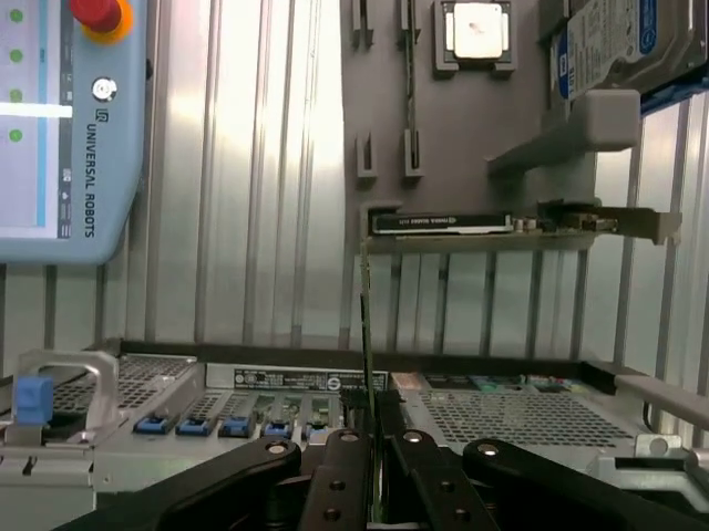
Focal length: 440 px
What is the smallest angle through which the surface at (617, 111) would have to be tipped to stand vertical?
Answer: 88 degrees.
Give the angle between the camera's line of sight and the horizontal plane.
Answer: 86 degrees.
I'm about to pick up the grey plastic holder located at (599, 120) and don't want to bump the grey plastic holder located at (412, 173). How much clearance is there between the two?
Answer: 5 cm.
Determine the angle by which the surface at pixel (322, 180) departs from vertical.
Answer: 90 degrees.
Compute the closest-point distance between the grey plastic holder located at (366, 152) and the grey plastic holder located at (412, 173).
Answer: 2 cm.
